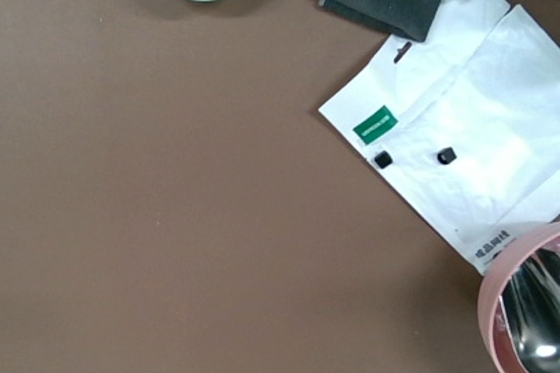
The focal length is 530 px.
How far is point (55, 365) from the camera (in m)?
0.624
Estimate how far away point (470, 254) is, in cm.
58.4
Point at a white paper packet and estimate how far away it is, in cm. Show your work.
Location: (490, 92)
Endpoints: (400, 193), (559, 50)
Apparent size = √((559 - 400)² + (193 - 50)²) = 214 px
True size ≈ 20.9 cm
Distance = focal length × true size / apparent size = 530 × 20.9 / 214 = 51.8 cm
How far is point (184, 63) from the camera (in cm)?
53.7
